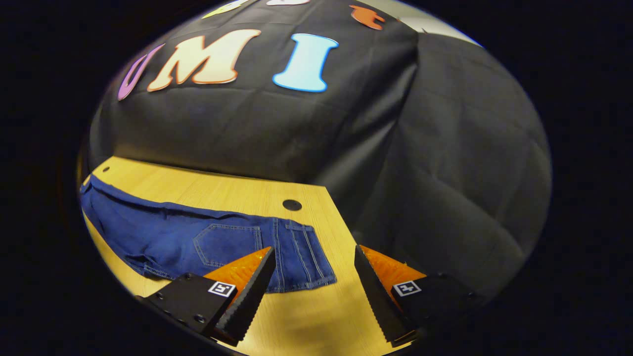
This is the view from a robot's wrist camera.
### depth check: the waistband at [304, 257] vs the table at [207, 188], which is farther
The table.

### Quick one: depth of the spot at [447, 208]?
41.3 centimetres.

### Is the camera closer to the back pocket at [227, 242] than to the spot at [287, 212]? Return a boolean.
True

### From the camera's viewpoint, is the spot at [343, 203] closer in than the spot at [363, 89]? Return a boolean.
False

### Any idea how far the spot at [287, 212] is from the waistband at [304, 257]?
18.8 centimetres.

### Is the spot at [360, 215] farther from the camera than the spot at [281, 166]? Return a boolean.
True

